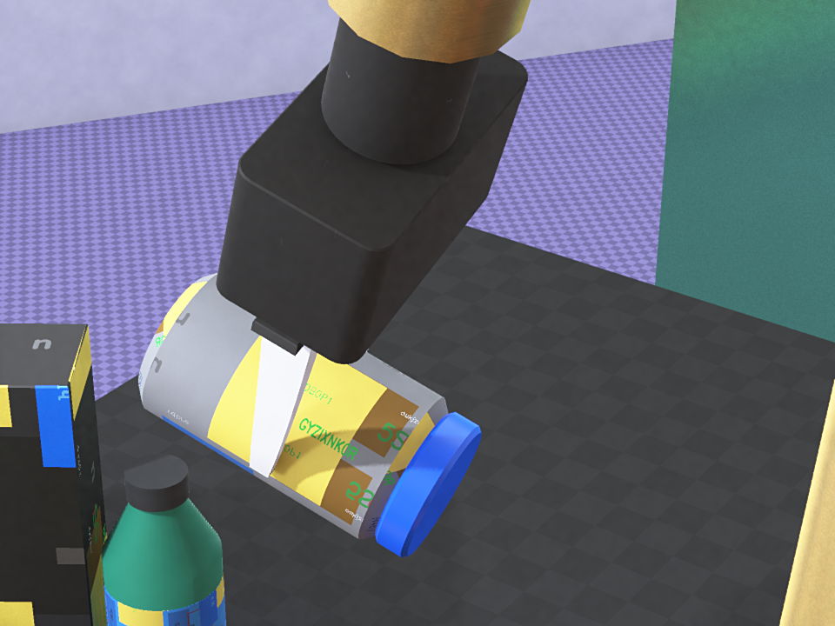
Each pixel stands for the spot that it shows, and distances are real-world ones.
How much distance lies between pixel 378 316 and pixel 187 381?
136mm

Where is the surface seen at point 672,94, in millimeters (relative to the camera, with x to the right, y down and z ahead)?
(262, -225, 1993)

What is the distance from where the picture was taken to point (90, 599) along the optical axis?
942 mm

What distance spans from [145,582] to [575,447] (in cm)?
37.5

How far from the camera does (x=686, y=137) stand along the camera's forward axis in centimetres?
200.4

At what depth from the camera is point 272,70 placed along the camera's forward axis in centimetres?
371.5

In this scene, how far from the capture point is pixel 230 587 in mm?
1082

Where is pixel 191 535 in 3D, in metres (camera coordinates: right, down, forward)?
(-0.107, 0.105, 0.921)

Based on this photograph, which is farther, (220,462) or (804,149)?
(804,149)

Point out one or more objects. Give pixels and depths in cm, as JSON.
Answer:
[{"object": "jar", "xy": [339, 433], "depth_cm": 74.9}]

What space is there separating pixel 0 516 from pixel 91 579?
60 millimetres

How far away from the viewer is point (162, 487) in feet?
2.968

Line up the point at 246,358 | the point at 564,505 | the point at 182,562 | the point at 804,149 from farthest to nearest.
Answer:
1. the point at 804,149
2. the point at 564,505
3. the point at 182,562
4. the point at 246,358

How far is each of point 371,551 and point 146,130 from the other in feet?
8.413

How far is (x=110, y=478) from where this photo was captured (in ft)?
3.856

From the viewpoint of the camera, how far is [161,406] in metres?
0.774

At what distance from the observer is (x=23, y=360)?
0.897 metres

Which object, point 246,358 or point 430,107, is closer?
point 430,107
